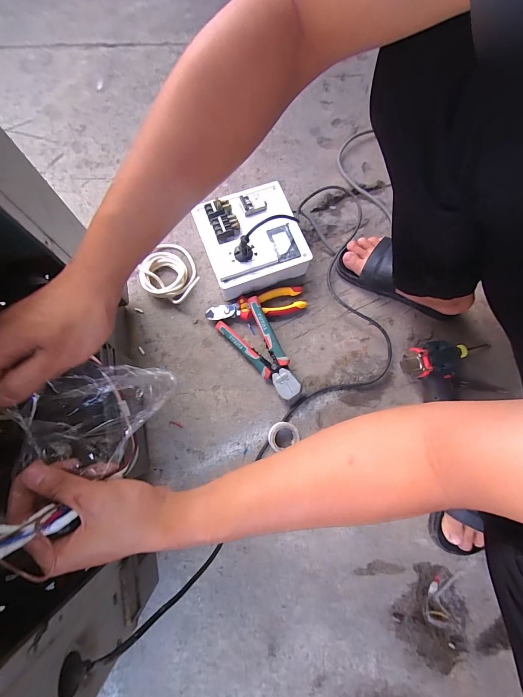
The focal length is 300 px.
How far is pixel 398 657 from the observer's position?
0.496 meters

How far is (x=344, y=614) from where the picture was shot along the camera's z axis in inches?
19.99

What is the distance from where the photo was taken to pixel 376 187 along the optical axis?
710mm

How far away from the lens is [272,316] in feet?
2.043

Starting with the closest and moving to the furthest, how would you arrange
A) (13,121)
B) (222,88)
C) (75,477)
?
(222,88) → (75,477) → (13,121)

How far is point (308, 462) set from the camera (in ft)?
0.938

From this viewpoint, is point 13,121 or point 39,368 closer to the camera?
point 39,368

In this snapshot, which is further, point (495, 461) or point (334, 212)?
point (334, 212)

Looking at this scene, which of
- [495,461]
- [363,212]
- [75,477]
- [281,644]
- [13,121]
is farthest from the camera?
[13,121]

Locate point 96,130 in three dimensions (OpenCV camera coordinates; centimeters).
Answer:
(-40.2, -53.1, 74.1)

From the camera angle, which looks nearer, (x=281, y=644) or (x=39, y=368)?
(x=39, y=368)

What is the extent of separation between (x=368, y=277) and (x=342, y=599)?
584 mm

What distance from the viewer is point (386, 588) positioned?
518mm

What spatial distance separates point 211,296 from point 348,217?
356 mm

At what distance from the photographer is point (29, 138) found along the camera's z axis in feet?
2.455

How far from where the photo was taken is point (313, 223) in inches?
26.78

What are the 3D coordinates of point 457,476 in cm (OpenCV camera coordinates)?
(14.8, 9.6, 22.9)

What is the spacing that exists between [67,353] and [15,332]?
37 mm

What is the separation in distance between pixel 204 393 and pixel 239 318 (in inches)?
6.48

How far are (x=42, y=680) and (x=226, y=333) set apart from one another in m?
0.474

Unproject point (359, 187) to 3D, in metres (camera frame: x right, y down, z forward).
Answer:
(0.228, -0.373, 0.705)

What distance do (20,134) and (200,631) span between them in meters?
1.137

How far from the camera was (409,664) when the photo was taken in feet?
1.625
